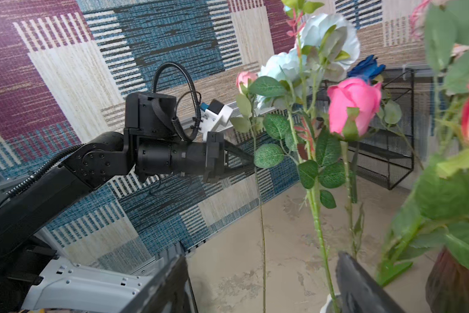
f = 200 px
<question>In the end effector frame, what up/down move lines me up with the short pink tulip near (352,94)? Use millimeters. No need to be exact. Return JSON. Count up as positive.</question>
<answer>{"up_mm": 45}</answer>
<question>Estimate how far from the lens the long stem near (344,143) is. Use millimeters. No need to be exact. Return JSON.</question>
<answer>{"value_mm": 217}</answer>
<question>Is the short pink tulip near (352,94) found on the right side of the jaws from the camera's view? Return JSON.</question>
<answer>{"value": true}</answer>
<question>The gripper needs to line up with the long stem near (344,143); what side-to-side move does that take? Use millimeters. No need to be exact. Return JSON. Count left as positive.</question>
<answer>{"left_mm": -86}</answer>
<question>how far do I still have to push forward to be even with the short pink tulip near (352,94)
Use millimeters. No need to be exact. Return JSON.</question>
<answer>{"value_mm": 141}</answer>
